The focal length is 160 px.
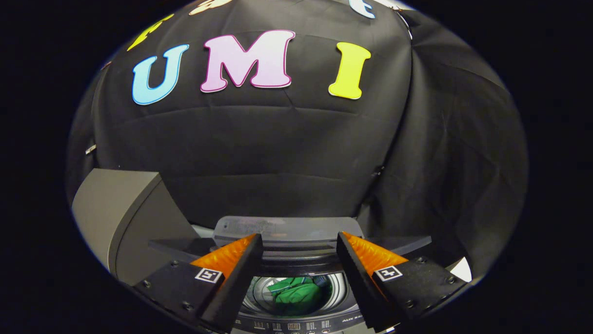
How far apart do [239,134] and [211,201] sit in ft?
1.682

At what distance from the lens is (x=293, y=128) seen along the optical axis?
0.644m

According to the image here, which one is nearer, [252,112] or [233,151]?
[252,112]

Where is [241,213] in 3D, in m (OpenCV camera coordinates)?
(-0.344, 0.325, 0.892)

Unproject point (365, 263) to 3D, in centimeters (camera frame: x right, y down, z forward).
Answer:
(4.6, 7.6, 8.0)

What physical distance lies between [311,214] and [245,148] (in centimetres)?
61.6

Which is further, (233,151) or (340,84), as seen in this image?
(233,151)

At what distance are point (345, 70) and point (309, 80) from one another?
172 mm

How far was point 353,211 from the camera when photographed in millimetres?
1008

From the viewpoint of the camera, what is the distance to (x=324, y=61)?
19.30 inches

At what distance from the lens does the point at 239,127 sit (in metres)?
0.612

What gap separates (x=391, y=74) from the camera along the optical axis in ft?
1.686

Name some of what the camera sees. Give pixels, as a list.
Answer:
- grey box-like cabinet [116,214]
- clothes [296,295]
- washing machine [296,326]
- lid [288,232]

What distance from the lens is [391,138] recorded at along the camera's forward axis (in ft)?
2.349

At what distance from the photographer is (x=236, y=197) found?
818 millimetres

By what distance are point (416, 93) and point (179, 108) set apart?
1109 millimetres

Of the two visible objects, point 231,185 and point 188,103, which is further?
point 231,185

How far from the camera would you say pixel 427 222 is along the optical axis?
19.41 inches
